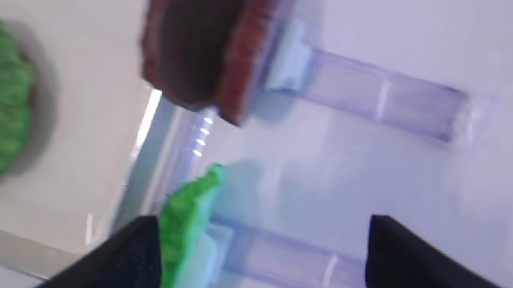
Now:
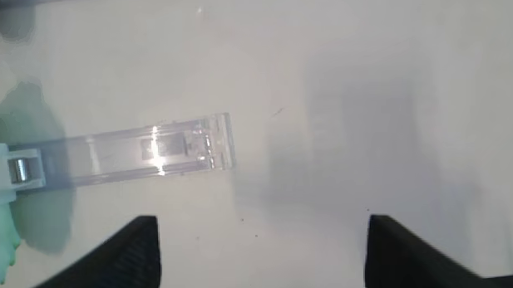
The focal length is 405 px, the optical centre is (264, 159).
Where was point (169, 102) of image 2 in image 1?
hidden
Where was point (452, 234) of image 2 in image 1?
out of view
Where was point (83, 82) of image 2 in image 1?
[304, 188]
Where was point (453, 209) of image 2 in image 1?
out of view
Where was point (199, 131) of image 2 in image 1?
hidden
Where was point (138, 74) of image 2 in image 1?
[360, 204]
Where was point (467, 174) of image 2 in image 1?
out of view
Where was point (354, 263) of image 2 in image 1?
out of view
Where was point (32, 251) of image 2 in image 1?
out of view
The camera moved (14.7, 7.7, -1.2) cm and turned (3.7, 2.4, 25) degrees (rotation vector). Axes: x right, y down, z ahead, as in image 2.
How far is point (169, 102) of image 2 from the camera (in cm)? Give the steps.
Same point in image 1: hidden, so can't triangulate
Depth by eye ≈ 27.7 cm
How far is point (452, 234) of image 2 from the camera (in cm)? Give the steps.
Same point in image 1: out of view, so can't triangulate
Depth by eye ≈ 28.4 cm
